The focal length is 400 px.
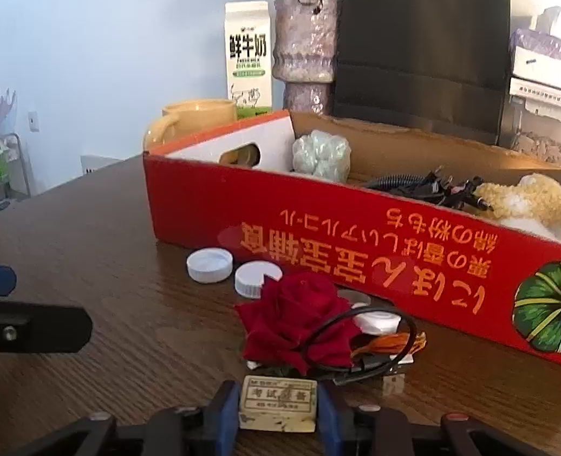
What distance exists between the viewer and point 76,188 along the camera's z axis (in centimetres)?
44.9

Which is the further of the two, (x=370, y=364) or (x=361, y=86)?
(x=361, y=86)

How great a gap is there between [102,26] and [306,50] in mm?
766

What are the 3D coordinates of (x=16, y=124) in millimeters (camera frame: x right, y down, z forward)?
(-1185, -525, 1513)

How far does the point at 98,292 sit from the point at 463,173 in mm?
353

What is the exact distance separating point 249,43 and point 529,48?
41.3 centimetres

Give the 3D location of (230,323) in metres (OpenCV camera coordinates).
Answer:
(-0.028, 0.053, 0.219)

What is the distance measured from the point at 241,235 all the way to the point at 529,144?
1.422 ft

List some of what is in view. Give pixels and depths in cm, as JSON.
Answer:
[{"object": "red cardboard box", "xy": [385, 257], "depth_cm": 21.6}, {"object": "red fabric rose", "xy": [296, 322], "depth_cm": 17.4}, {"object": "small beige eraser block", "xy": [278, 404], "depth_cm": 13.8}]

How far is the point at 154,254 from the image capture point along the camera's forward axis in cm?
29.2

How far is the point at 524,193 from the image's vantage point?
0.844 feet

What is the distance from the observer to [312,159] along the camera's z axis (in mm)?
403

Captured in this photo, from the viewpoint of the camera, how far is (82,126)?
1221mm

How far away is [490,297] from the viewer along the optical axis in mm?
191

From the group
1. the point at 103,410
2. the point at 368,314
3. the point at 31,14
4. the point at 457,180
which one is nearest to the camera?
the point at 103,410

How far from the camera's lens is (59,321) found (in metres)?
0.12

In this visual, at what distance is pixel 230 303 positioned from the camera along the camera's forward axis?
0.771ft

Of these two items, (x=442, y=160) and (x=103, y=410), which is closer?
(x=103, y=410)
